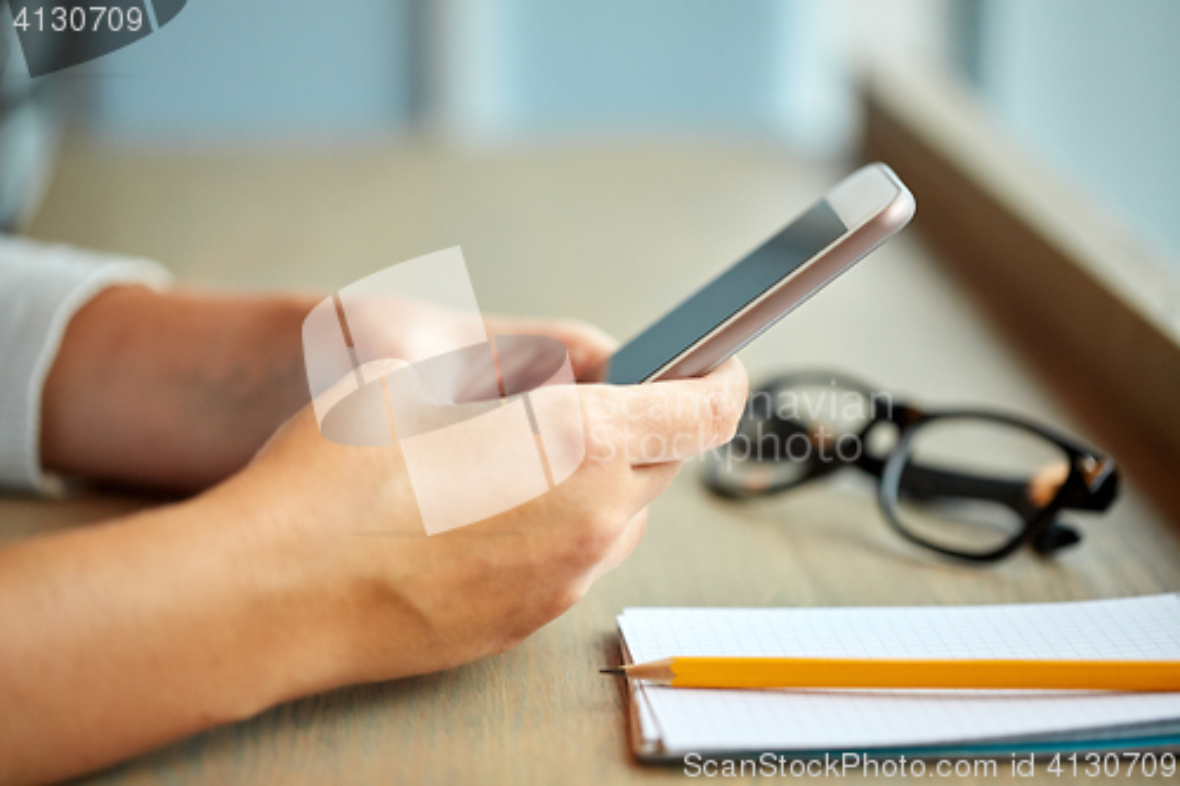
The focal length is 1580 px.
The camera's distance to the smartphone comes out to 39.6 cm.
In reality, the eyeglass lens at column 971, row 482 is 5.8 cm wide.
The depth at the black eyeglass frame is 49.0 cm.
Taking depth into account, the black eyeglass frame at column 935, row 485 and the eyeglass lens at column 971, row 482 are 1.1 cm apart.
